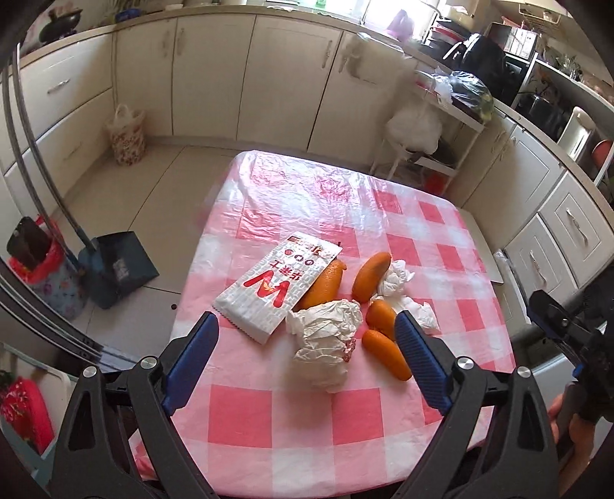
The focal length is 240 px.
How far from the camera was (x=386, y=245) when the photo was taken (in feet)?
1.132

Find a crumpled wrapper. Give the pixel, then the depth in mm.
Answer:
(326, 346), 178 mm

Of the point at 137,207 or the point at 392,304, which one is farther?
the point at 137,207

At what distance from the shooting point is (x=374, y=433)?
0.174 metres

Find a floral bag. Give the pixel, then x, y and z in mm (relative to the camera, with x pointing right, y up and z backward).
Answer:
[127, 134], at (-856, 550, -796)

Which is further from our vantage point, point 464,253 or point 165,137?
point 165,137

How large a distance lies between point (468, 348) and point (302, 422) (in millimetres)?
253

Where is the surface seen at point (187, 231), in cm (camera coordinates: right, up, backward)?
(-42.9, 6.5, -78.9)

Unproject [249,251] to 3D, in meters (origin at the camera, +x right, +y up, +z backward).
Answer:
(-0.067, -0.003, -0.277)

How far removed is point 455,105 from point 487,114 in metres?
0.153

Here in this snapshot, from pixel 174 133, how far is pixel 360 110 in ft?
3.159

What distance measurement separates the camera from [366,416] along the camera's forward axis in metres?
0.186

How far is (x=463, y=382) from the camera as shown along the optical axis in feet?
0.187

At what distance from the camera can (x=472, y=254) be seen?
391mm

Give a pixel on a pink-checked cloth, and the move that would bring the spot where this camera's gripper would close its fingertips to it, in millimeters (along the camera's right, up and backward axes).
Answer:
[307, 415], offset (2, -117, -47)

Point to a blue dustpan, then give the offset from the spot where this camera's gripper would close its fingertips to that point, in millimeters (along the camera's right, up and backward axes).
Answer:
(119, 265), offset (-628, -20, -488)

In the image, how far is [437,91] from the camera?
0.627m

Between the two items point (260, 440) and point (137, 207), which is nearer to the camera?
point (260, 440)

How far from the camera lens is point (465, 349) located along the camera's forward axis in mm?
257

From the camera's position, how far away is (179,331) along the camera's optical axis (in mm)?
196

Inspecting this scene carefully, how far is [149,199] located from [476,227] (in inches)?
55.18
